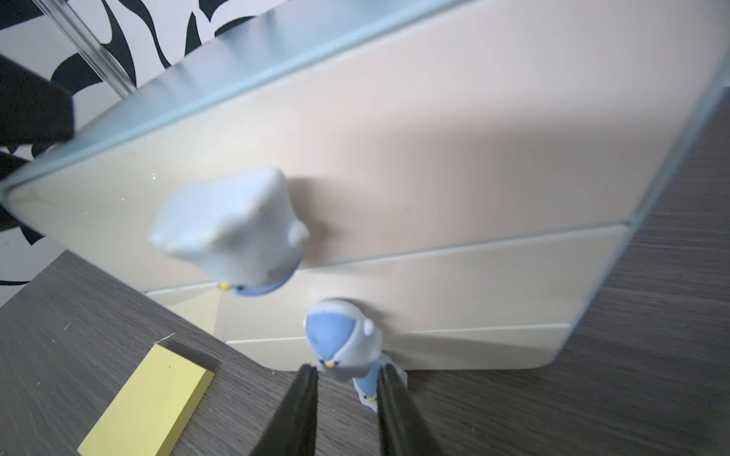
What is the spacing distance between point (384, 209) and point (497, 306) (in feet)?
0.20

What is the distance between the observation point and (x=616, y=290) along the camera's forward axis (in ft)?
0.49

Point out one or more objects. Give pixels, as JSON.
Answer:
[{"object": "lowest knob", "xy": [368, 391]}]

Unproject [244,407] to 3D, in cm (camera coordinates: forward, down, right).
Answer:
(17.9, 11.6, -7.5)

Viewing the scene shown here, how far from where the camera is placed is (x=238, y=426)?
0.564 feet

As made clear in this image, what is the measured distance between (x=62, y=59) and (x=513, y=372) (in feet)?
2.77

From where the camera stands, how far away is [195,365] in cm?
20.0

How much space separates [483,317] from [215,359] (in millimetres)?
211

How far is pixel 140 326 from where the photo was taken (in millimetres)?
267

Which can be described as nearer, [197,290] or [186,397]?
[197,290]

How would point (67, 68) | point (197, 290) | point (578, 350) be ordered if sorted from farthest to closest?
1. point (67, 68)
2. point (578, 350)
3. point (197, 290)

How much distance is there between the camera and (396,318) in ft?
0.34

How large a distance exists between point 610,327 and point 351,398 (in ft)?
0.50

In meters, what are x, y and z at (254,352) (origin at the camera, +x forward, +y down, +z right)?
(0.157, 0.070, -0.060)

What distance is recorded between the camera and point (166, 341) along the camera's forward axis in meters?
0.24

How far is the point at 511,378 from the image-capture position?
0.14 m

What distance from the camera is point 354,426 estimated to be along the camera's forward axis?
0.15m

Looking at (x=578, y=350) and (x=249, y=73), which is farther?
(x=578, y=350)
